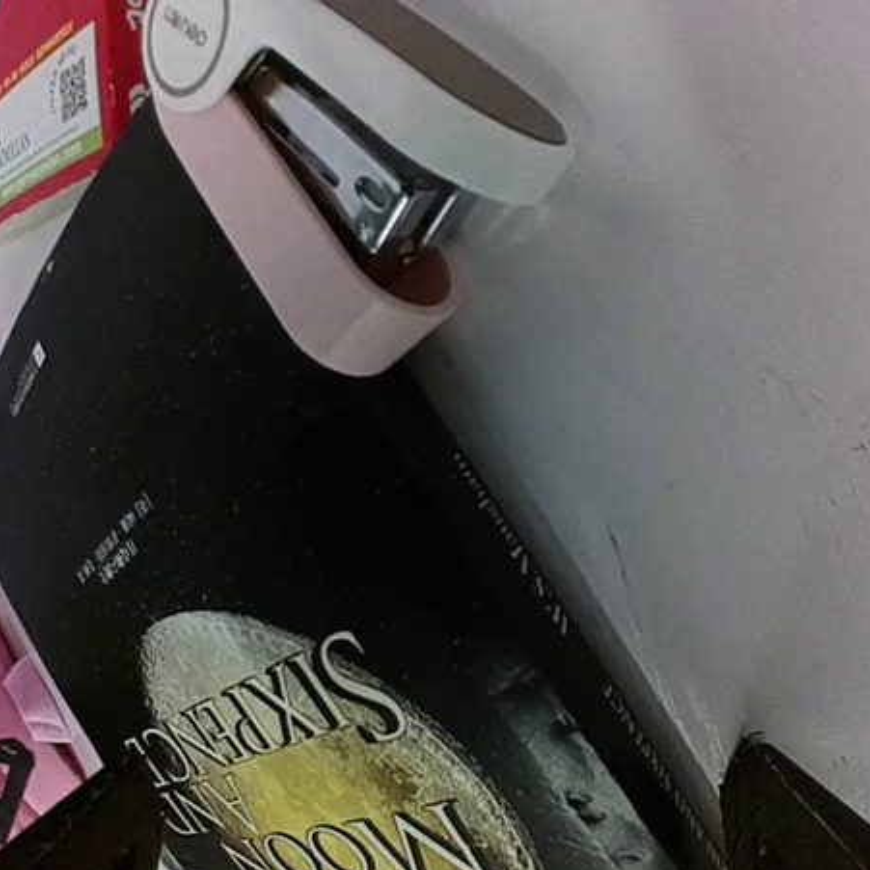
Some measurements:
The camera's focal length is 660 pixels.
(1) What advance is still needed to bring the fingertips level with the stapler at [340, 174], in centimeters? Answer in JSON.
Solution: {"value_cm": 2.5}
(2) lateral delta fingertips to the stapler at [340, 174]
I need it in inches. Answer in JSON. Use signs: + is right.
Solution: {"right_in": -0.5}
